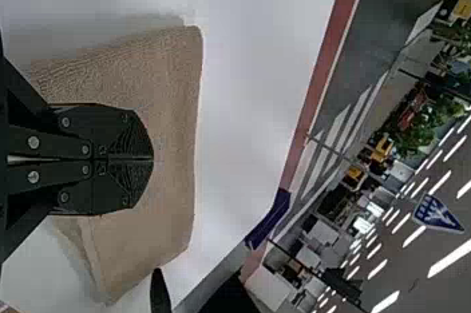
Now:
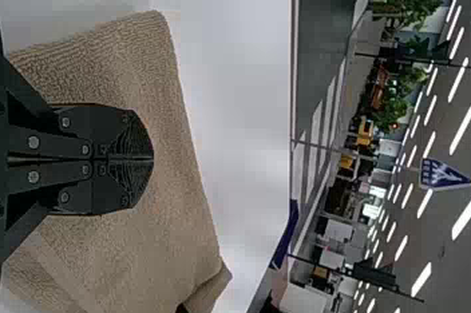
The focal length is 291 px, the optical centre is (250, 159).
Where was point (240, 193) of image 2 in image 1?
[230, 175]
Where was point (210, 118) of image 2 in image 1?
[220, 110]
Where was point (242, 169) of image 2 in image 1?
[238, 156]
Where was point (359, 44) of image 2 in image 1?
[407, 61]
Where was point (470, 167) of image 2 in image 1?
[470, 217]
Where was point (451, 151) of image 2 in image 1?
[458, 196]
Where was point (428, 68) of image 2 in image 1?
[469, 107]
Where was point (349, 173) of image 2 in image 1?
[354, 183]
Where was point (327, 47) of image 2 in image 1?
[372, 55]
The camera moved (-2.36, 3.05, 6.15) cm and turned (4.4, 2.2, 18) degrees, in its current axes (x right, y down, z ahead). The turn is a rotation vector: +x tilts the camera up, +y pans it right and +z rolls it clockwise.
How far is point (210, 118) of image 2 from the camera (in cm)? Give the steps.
Same point in image 1: (220, 110)
Lens distortion: small
Without the rotation = (220, 110) rotated by (-4.4, -2.2, -18) degrees = (199, 145)
Parallax in y = 145 - 118 = 27 px
Pixels from centre = 145 - 159 = -14 px
Depth = (focal length * move down - pixels from centre * move ahead) / parallax = (291 * 3.05 - (-14) * 6.15) / 27 = (887.55 - (-86.1)) / 27 = 973.65 / 27 = 36.1 cm
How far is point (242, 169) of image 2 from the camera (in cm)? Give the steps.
Same point in image 1: (238, 156)
Lens distortion: small
Without the rotation = (238, 156) rotated by (-4.4, -2.2, -18) degrees = (230, 184)
Parallax in y = 184 - 169 = 15 px
Pixels from centre = 184 - 159 = 25 px
Depth = (focal length * move down - pixels from centre * move ahead) / parallax = (291 * 3.05 - 25 * 6.15) / 15 = (887.55 - 153.75) / 15 = 733.8 / 15 = 48.9 cm
